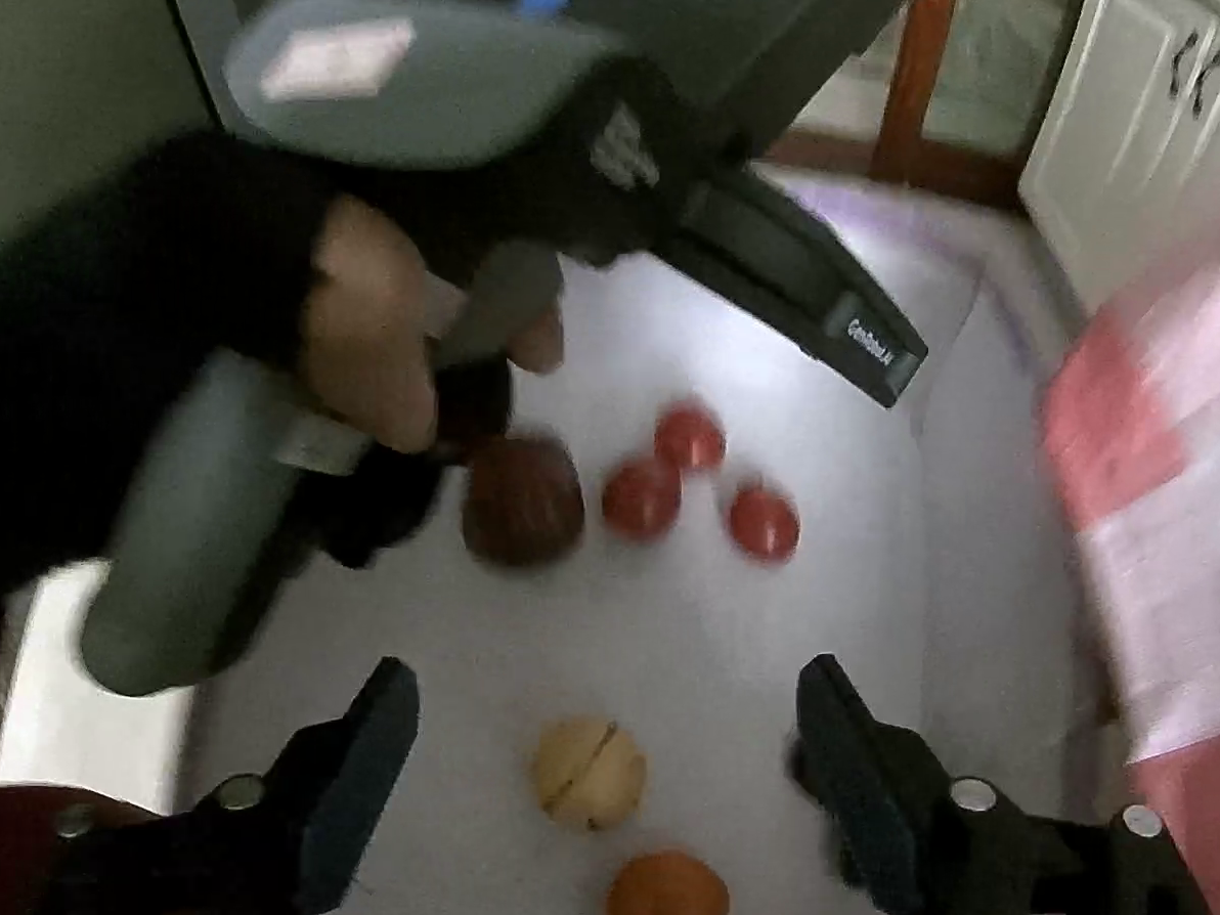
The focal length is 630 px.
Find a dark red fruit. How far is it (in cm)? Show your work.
Pixel: (522, 504)
Edge pixels: (523, 432), (523, 569)
Span in pixels = 569 − 432 = 137 px
True span ≈ 6.2 cm
Distance from the camera = focal length × true span / span in pixels = 630 × 6.2 / 137 = 28.5 cm
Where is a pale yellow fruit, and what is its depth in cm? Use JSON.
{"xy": [590, 775], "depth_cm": 22.0}
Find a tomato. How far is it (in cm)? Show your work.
Pixel: (641, 495)
Edge pixels: (630, 540), (652, 452)
Span in pixels = √((652 − 630)² + (540 − 452)²) = 91 px
True span ≈ 4.2 cm
Distance from the camera = focal length × true span / span in pixels = 630 × 4.2 / 91 = 29.1 cm
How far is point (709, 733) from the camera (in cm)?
26.2
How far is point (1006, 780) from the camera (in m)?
0.166
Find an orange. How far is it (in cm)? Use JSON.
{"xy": [666, 908], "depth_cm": 19.6}
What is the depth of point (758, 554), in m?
0.289
